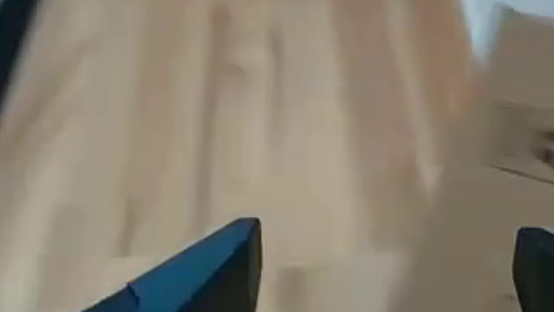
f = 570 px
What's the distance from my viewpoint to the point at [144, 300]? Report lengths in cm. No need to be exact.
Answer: 7
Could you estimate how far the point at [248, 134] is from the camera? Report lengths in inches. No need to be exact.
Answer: 15
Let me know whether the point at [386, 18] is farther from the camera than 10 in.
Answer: yes
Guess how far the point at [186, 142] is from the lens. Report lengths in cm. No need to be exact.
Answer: 37
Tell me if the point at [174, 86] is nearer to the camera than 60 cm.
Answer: yes
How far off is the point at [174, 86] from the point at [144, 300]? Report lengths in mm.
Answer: 341
